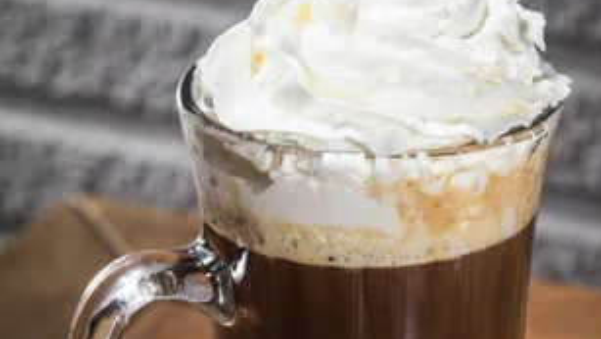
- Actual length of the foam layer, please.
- 66 mm.
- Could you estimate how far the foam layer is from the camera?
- 543 mm.
